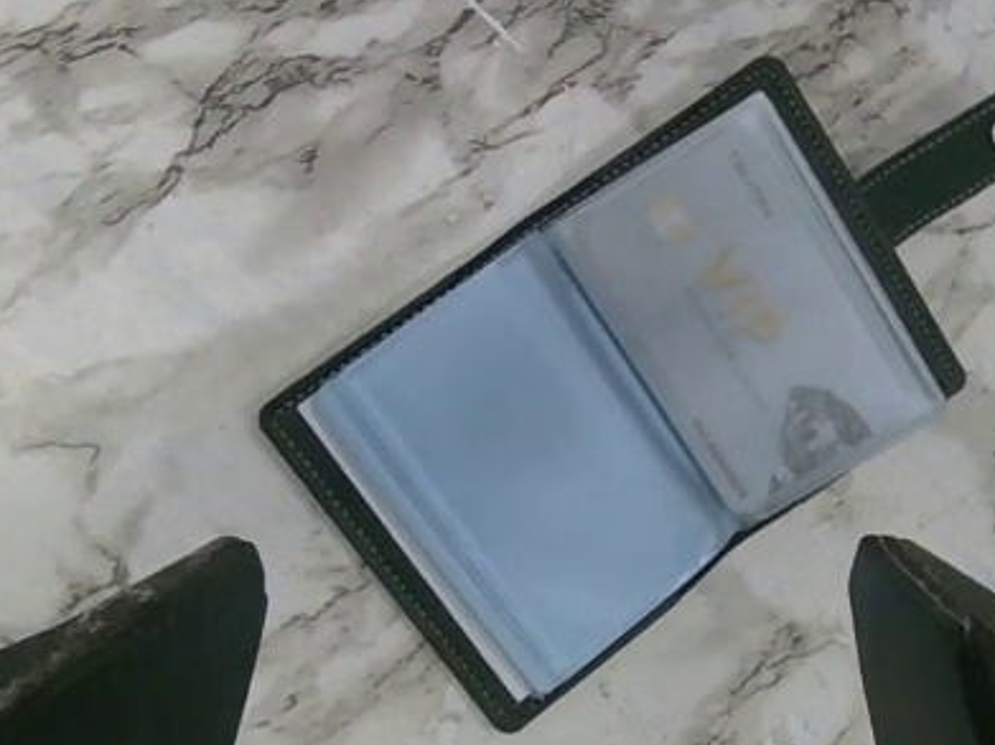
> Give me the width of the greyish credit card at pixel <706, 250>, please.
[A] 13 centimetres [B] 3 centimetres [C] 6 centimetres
[C] 6 centimetres
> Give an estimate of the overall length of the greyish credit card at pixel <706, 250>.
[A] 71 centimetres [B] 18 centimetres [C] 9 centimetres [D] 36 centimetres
[C] 9 centimetres
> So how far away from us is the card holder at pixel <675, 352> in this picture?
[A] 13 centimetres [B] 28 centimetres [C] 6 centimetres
[B] 28 centimetres
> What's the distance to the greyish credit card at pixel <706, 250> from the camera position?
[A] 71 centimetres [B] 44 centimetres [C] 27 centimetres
[C] 27 centimetres
